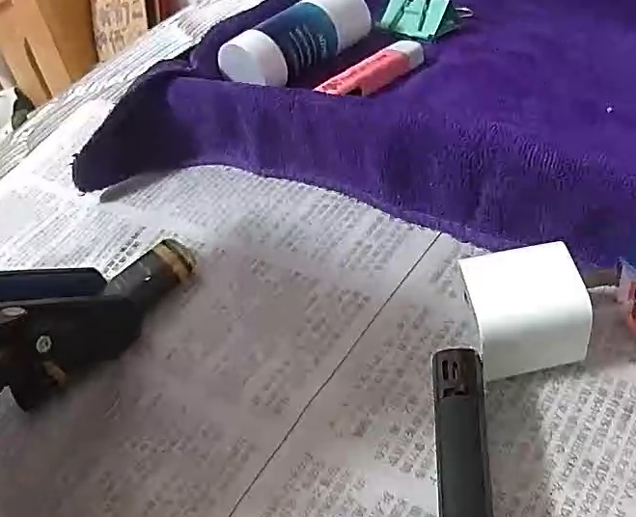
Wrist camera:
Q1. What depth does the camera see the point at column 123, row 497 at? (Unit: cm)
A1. Estimated at 14.8 centimetres.

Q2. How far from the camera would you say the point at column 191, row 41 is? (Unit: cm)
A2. About 41.5 centimetres.

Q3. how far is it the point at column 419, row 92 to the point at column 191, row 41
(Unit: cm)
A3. I'd say 22.8 centimetres.

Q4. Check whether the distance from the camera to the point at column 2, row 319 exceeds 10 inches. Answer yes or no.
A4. No.

